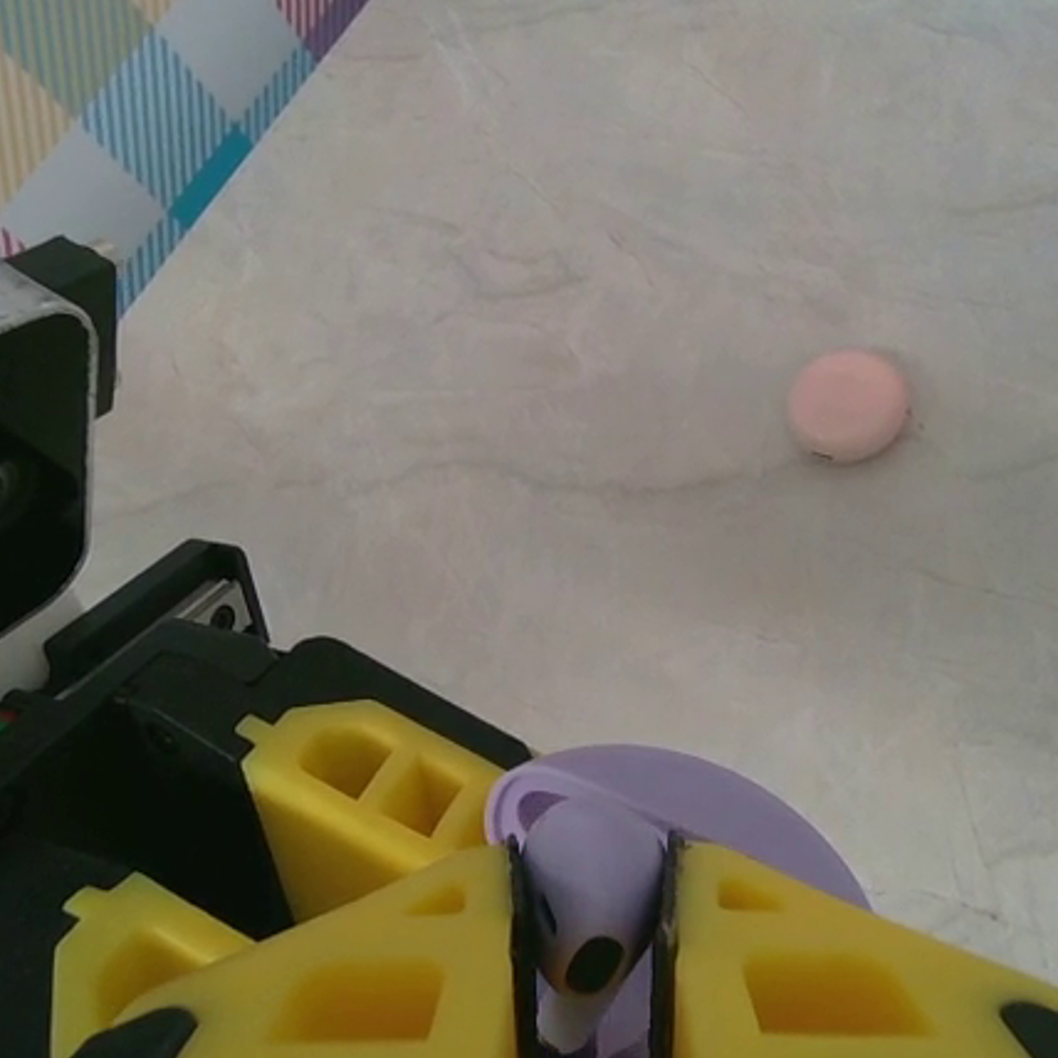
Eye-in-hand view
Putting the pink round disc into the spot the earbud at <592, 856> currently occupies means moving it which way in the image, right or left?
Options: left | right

left

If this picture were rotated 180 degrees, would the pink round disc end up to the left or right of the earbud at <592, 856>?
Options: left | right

left

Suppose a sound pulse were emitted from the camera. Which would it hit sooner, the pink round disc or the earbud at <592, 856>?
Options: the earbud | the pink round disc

the earbud

